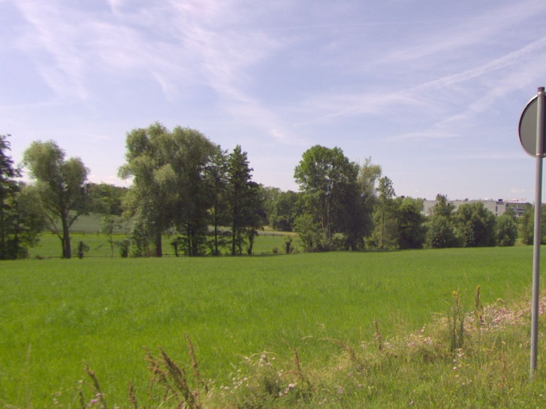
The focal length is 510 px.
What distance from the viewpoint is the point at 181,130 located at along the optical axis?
76.4 meters

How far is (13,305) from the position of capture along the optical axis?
608 inches

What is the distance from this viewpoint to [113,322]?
38.7 feet

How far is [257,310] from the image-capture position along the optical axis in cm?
1311

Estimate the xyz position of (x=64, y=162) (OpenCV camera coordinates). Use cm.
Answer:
(-2700, -511, 7083)

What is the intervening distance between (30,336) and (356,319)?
6803 millimetres

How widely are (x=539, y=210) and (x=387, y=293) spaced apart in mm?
12498

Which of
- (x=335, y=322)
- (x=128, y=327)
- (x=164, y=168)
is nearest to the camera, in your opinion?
(x=128, y=327)

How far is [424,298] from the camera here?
1548cm

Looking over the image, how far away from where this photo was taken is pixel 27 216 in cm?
7017

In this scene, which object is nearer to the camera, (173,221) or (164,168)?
(164,168)

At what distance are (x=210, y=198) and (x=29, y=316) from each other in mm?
66479

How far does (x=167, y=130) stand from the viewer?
77318 millimetres

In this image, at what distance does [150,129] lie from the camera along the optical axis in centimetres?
7636

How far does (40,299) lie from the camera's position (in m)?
16.8

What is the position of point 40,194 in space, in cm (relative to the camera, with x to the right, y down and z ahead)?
(-2910, -106, 6846)

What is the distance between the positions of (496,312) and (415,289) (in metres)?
9.43

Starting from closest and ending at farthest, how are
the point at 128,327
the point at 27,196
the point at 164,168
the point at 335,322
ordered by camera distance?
the point at 128,327 → the point at 335,322 → the point at 27,196 → the point at 164,168

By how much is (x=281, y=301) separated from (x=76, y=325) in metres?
5.59

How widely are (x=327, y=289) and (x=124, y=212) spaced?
68398 mm

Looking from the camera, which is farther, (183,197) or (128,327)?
(183,197)

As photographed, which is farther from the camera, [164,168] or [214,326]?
[164,168]

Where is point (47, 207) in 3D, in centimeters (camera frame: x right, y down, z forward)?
(-3043, 61, 7364)
